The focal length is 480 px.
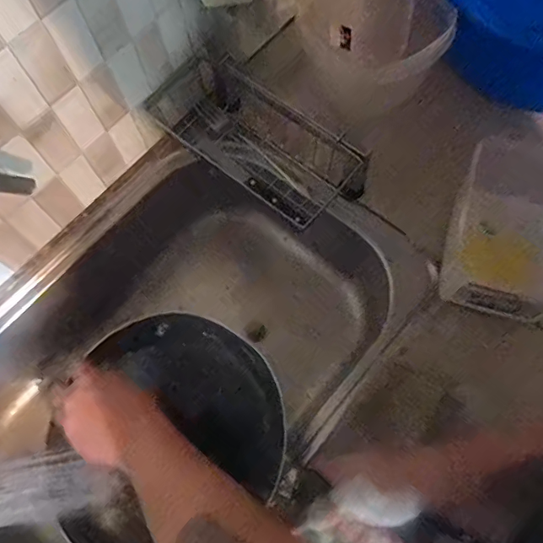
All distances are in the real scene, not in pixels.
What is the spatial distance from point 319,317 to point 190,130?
31.9cm

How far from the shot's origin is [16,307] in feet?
1.980

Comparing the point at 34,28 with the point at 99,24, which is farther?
the point at 99,24

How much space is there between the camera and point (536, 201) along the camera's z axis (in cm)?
55.2

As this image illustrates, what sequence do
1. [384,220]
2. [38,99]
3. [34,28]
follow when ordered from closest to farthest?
[34,28] → [38,99] → [384,220]

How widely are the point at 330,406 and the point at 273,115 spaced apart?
35.6 cm

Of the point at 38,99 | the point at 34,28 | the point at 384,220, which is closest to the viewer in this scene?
the point at 34,28

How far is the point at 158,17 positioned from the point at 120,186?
0.688ft

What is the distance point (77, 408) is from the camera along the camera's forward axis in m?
0.464

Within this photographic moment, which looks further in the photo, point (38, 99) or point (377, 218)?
point (377, 218)

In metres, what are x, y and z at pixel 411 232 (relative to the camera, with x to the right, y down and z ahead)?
(0.165, -0.046, 0.565)

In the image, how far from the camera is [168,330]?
56.2 centimetres

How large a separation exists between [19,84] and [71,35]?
66 mm

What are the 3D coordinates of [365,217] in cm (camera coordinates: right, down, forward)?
(11.5, -6.6, 58.4)

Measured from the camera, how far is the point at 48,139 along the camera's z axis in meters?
0.499

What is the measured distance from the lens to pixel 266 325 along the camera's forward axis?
0.723 metres

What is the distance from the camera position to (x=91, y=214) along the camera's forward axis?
2.038 ft

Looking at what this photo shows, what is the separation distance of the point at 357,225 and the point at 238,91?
22.8 centimetres

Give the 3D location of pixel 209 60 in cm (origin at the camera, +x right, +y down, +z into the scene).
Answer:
(-7.7, -26.3, 59.5)

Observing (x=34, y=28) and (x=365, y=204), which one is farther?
(x=365, y=204)

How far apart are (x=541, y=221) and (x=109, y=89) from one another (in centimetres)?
49.8

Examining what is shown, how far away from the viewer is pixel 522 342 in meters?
0.511

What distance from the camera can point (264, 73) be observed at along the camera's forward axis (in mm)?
594
